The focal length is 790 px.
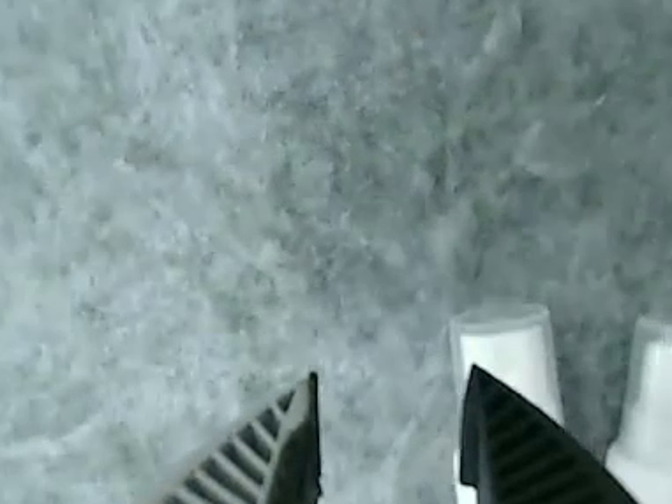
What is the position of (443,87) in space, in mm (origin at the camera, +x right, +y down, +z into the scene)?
(21, -33, 160)

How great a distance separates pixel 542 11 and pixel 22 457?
5.62 inches

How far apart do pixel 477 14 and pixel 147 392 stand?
103 millimetres

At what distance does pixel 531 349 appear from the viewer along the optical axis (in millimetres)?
146

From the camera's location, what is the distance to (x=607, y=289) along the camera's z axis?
0.154 m

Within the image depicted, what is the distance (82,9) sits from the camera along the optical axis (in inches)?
6.80

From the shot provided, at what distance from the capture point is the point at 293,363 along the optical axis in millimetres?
166

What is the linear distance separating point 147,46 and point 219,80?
1.6 centimetres

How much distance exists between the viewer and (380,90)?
0.162 metres

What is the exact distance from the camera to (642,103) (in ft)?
0.502

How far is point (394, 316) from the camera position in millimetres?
162

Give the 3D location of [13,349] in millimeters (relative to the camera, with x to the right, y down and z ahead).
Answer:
(-69, 21, 177)

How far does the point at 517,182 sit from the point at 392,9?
42mm

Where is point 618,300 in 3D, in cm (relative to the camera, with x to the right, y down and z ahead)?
(5.6, 0.9, 15.4)

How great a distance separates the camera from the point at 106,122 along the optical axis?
172mm

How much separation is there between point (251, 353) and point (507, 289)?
55mm

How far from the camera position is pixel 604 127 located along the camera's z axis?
0.506 feet
